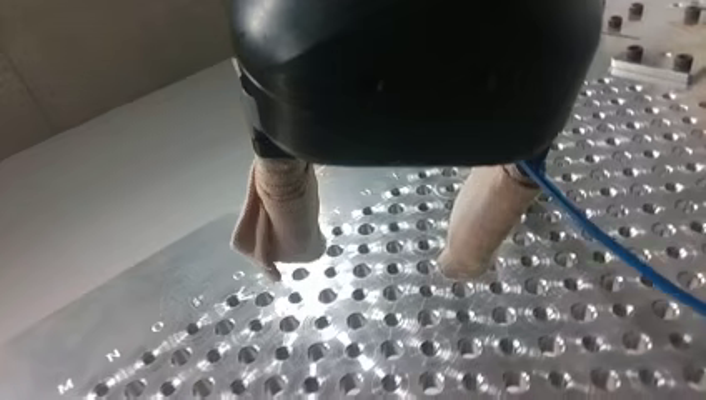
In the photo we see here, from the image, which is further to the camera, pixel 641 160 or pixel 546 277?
pixel 641 160

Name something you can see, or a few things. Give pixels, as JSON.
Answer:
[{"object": "blue cable", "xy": [601, 242]}]

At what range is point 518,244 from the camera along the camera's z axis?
222mm

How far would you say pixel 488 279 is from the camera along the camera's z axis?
20.9 cm

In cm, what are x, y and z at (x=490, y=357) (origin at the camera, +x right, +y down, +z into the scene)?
(4.7, 5.1, 18.1)

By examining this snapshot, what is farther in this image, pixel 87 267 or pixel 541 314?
pixel 87 267

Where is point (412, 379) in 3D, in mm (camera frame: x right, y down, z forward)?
(19, 58, 180)

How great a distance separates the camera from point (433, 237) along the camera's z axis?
0.235 metres

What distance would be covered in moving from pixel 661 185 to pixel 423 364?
145 millimetres

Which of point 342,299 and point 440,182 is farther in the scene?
point 440,182

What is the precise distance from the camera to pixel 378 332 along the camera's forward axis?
0.649 feet

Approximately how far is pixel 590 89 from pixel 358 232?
180 millimetres

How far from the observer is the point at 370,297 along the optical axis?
21.2cm

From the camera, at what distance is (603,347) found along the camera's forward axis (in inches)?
6.96

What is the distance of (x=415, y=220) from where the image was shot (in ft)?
0.808

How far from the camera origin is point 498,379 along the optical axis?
0.571 feet

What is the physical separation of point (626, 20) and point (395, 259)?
29.4 centimetres

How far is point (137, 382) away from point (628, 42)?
367mm
